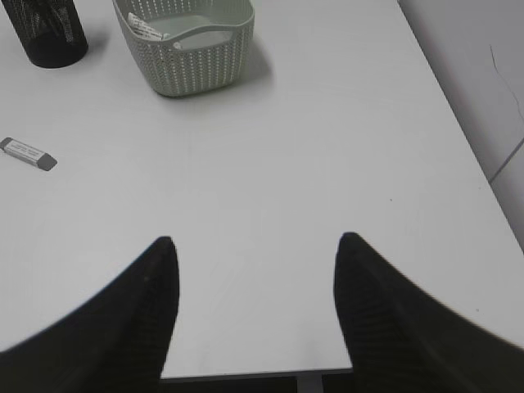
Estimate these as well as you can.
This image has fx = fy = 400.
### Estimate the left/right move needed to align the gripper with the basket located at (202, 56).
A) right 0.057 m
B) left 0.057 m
B)

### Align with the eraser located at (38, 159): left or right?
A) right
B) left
B)

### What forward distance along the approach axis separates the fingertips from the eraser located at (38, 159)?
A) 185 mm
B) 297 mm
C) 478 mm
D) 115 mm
B)

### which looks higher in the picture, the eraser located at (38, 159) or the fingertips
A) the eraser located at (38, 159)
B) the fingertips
A)

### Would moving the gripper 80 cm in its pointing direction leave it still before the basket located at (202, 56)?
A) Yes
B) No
B)

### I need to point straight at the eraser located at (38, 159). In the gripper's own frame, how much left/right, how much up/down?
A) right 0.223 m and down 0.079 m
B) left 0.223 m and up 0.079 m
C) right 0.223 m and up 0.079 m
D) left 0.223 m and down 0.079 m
D)

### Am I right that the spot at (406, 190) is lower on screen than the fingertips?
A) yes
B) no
B)

